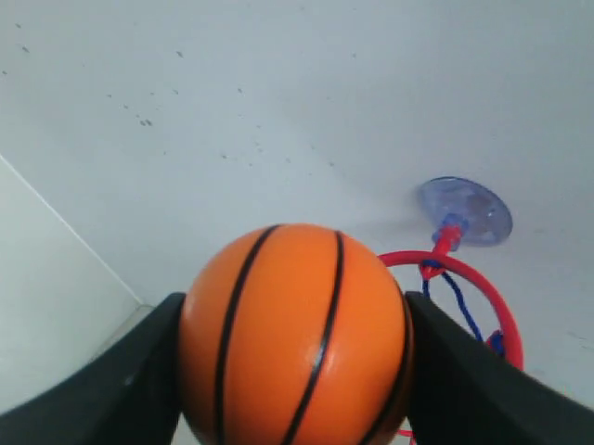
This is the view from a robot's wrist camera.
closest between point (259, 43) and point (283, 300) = Point (283, 300).
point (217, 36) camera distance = 229 millimeters.
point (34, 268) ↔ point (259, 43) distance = 716 millimeters.
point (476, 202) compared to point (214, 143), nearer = Point (476, 202).
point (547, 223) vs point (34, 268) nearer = Point (547, 223).
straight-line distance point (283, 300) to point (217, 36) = 177 millimeters.
